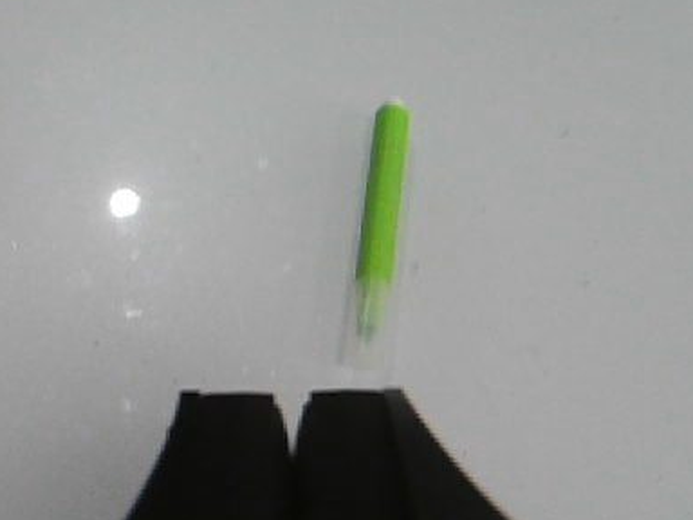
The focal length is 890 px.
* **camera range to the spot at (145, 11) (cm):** 44
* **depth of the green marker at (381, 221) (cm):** 39
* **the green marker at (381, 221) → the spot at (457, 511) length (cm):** 30
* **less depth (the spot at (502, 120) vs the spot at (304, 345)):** spot at (304, 345)
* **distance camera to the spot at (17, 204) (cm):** 39
